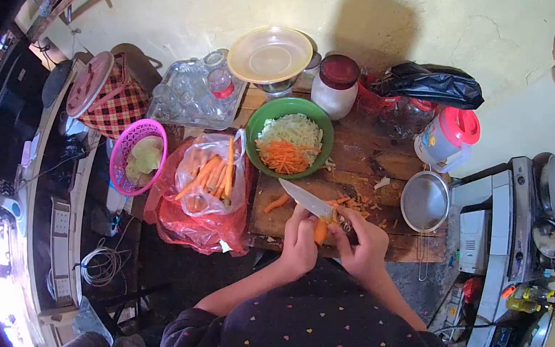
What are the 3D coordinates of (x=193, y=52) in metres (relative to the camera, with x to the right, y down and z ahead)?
(-0.347, -0.469, 0.733)

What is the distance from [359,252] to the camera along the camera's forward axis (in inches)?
11.23

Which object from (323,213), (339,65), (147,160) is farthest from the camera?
(147,160)

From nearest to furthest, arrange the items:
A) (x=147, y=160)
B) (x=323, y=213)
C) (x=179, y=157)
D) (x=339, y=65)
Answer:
(x=323, y=213) < (x=339, y=65) < (x=147, y=160) < (x=179, y=157)

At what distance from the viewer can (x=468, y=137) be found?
38.7 cm

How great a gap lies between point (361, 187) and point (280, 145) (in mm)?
266

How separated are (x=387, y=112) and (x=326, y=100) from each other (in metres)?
0.24

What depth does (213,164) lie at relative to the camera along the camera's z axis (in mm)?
629

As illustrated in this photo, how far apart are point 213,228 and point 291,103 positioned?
40.1cm

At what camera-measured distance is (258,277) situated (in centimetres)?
32.7

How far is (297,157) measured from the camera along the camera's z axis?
0.60 metres

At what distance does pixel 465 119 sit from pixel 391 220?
36.2 cm

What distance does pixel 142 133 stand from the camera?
0.69 meters

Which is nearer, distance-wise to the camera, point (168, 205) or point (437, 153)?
point (437, 153)

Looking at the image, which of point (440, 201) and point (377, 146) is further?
point (377, 146)

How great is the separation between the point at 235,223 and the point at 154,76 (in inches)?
37.70

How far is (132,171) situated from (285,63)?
0.58 meters

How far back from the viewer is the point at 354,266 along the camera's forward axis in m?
0.29

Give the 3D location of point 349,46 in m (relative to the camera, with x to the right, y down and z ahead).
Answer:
(0.200, -0.383, 0.556)

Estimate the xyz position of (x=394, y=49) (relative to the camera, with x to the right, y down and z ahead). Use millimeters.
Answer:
(324, -370, 505)

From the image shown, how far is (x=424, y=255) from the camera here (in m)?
0.54

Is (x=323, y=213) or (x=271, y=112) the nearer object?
(x=323, y=213)

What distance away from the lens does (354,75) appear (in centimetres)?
50.1
